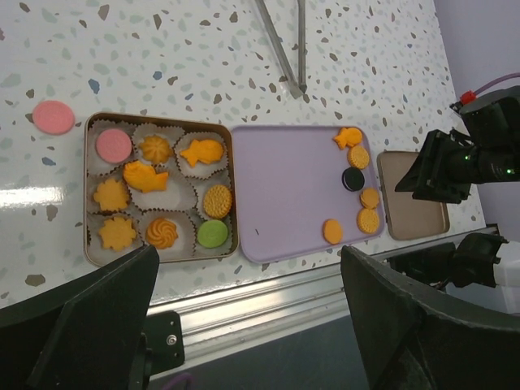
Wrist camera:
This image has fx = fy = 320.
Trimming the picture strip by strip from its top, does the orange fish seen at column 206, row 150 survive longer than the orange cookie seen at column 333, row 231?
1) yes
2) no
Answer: 2)
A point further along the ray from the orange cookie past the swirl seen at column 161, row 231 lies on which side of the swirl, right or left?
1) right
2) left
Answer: 2)
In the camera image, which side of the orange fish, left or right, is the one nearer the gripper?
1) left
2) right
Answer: 2)
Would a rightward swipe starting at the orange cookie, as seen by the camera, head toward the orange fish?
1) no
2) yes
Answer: 1)
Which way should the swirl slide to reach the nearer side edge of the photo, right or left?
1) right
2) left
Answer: 2)
